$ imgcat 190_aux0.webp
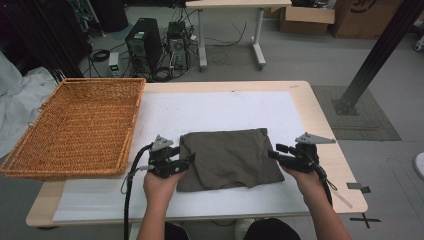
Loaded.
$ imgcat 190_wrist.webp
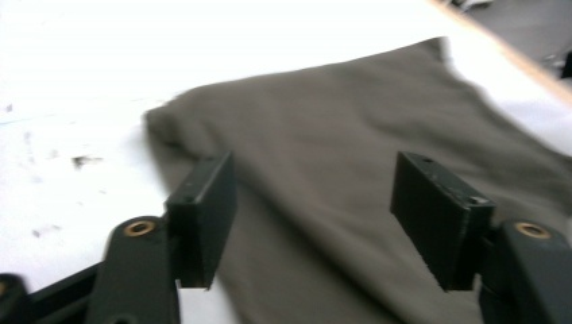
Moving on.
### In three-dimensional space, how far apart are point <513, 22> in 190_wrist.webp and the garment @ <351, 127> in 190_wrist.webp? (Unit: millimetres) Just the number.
3405

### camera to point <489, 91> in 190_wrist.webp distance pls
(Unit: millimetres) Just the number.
327

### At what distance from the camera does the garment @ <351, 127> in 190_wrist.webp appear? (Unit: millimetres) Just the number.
225

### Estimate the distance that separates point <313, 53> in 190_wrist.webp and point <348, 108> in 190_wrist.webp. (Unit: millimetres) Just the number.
81

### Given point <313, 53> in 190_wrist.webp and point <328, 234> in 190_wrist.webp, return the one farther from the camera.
point <313, 53> in 190_wrist.webp

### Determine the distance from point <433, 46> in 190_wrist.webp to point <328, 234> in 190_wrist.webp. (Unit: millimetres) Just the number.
284

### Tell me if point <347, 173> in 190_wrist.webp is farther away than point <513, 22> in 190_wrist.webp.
No

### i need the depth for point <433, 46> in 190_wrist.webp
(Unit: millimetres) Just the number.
334

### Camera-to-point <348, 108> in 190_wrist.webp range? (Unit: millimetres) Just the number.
240

